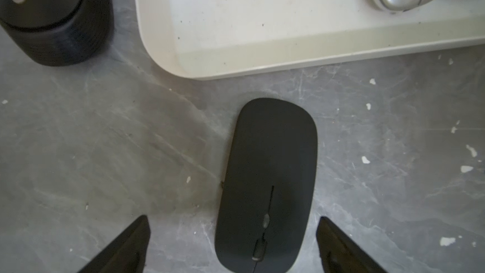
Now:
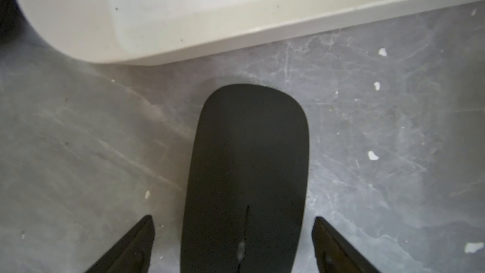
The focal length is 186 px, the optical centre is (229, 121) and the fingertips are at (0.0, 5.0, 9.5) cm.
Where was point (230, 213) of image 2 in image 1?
[254, 197]
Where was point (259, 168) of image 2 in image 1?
[278, 163]
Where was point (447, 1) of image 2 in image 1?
[420, 49]
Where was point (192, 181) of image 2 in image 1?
[226, 170]
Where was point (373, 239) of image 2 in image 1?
[366, 228]
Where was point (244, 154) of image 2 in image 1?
[268, 151]
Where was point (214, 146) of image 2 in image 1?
[245, 143]
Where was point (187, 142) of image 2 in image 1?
[223, 139]
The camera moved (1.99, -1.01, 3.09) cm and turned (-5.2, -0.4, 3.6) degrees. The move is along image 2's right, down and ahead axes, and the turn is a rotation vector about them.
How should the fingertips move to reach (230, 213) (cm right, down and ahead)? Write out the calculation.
In image 1: (254, 197)
Lens distortion: small
With the camera's turn undone = (254, 197) rotated by (5.2, 0.4, -3.6) degrees = (259, 176)
Shift in y = 176 - 213 = -37 px
Pixels from centre = 176 - 121 = 55 px
Depth = (focal length · move down - pixels from centre · move ahead) / shift = (186 · (-1.01) - 55 · 3.09) / (-37) = (-187.86 - 169.95) / (-37) = -357.81 / (-37) = 9.7 cm
Right of the camera ≈ 0.1 cm
Down from the camera ≈ 4.5 cm
Offset = (right, down, depth) - fingertips = (0.1, 4.5, 9.7) - (0.0, 5.0, 9.5) = (0.1, -0.5, 0.2) cm
Is that point where the fingertips would close? yes
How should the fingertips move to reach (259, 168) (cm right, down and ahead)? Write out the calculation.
In image 1: (278, 163)
Lens distortion: small
With the camera's turn undone = (278, 163) rotated by (5.2, 0.4, -3.6) degrees = (281, 143)
Shift in y = 143 - 168 = -25 px
Pixels from centre = 143 - 121 = 22 px
Depth = (focal length · move down - pixels from centre · move ahead) / shift = (186 · (-1.01) - 22 · 3.09) / (-25) = (-187.86 - 67.98) / (-25) = -255.84 / (-25) = 10.2 cm
Right of the camera ≈ 1.6 cm
Down from the camera ≈ 2.4 cm
Offset = (right, down, depth) - fingertips = (1.6, 2.4, 10.2) - (0.0, 5.0, 9.5) = (1.6, -2.6, 0.7) cm
Is that point where the fingertips would close? no
